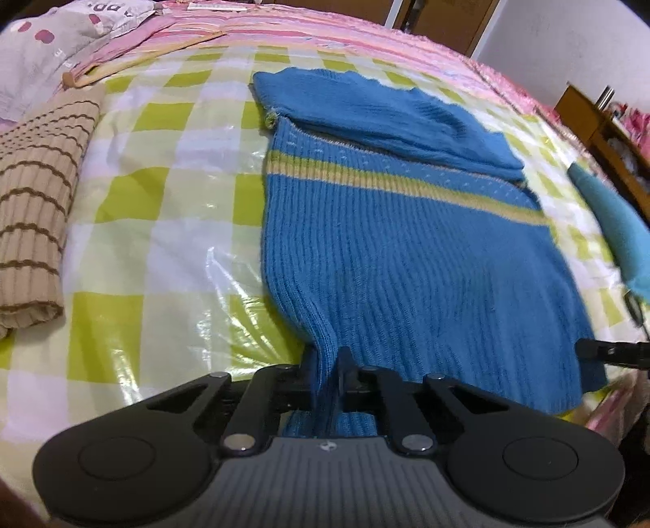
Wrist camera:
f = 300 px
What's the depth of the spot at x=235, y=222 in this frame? The camera is 20.2 centimetres from the spot at x=235, y=222.
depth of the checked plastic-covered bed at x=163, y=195 The checked plastic-covered bed at x=163, y=195 sits about 19.7 centimetres away.
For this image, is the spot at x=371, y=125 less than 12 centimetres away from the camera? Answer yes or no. No
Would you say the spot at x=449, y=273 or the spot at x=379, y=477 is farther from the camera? The spot at x=449, y=273 is more distant.
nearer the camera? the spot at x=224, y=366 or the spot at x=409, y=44 That's the spot at x=224, y=366.
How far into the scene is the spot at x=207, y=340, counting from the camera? 15.9 centimetres.
